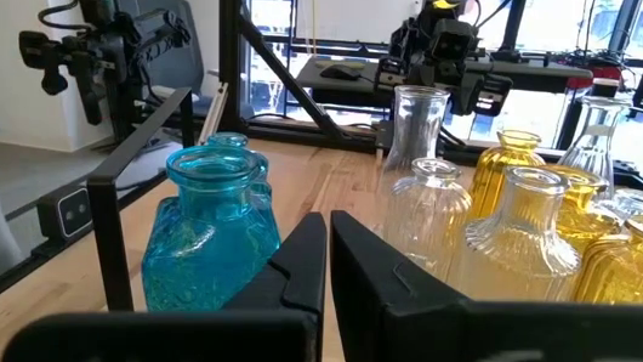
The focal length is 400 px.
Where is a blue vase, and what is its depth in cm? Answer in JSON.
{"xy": [212, 244], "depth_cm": 18.1}
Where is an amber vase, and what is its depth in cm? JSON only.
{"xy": [585, 222], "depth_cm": 26.7}
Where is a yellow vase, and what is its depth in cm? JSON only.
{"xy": [515, 153], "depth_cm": 34.2}
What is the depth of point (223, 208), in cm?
19.0
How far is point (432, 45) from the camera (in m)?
0.56
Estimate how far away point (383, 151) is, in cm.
75.1
